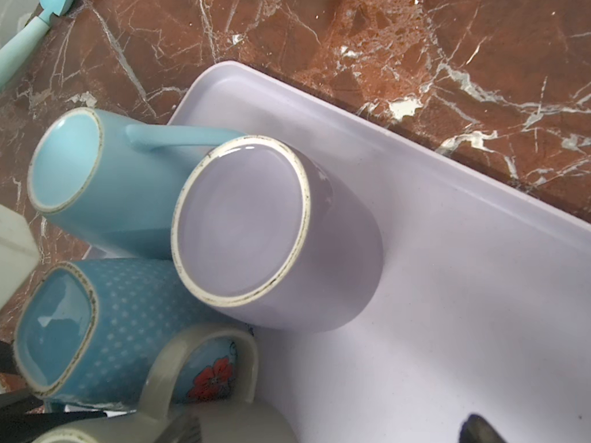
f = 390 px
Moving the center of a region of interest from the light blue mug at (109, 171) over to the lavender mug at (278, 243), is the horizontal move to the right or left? Right
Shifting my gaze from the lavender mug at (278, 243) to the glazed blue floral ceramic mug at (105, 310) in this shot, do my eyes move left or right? Left
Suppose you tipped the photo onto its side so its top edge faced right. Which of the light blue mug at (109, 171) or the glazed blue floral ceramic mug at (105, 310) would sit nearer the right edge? The light blue mug
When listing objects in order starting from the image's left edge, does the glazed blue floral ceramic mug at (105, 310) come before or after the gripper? Before
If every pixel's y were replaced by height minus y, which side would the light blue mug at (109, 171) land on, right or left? Left
